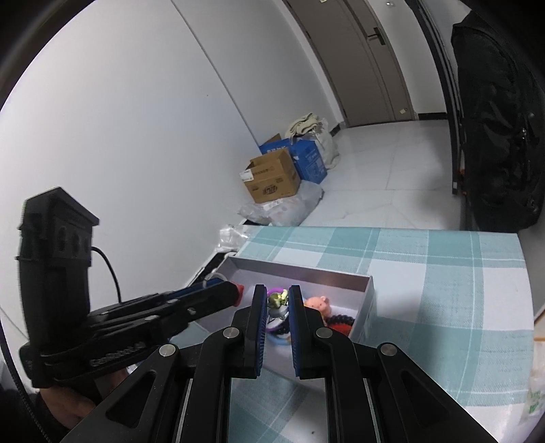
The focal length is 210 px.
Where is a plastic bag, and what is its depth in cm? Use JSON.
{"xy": [288, 211], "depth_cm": 104.6}
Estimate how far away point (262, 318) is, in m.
0.09
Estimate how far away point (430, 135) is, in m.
1.24
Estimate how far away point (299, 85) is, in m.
1.57
